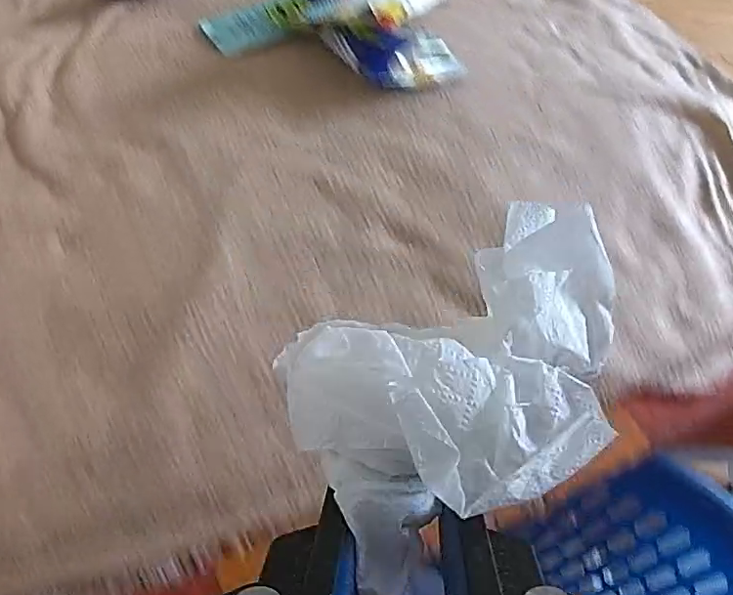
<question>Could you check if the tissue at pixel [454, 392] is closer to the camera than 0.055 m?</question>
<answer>No</answer>
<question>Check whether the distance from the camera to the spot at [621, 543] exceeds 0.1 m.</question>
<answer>Yes</answer>
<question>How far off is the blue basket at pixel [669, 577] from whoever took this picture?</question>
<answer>About 0.280 m</answer>
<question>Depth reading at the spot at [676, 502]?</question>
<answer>About 0.256 m</answer>
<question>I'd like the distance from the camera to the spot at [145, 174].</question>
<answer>About 0.233 m</answer>
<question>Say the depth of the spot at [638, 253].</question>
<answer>About 0.254 m</answer>
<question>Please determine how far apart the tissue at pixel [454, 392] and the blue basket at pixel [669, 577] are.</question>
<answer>About 0.274 m</answer>
